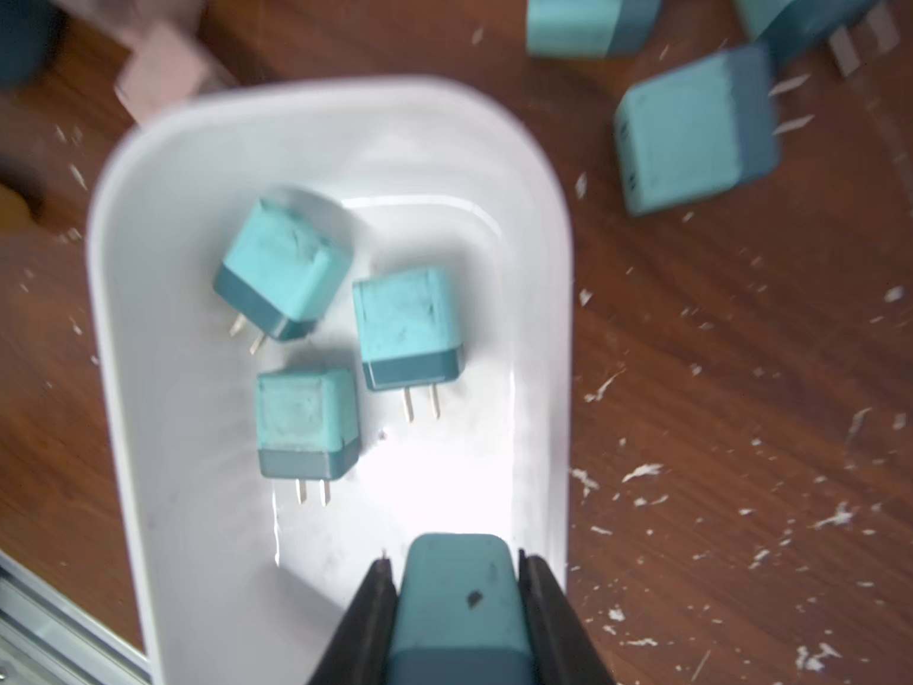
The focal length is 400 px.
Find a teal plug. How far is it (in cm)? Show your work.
Position in the image: (457, 616)
Edge pixels: (395, 622), (527, 622)
Apparent size = 527 − 395 = 132 px
Real size ≈ 2.2 cm
Depth = focal length × real size / apparent size = 400 × 2.2 / 132 = 6.7 cm
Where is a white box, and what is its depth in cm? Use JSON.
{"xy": [135, 307], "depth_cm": 14.9}
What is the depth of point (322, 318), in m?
0.200
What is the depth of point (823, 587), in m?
0.180
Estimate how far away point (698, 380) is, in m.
0.174
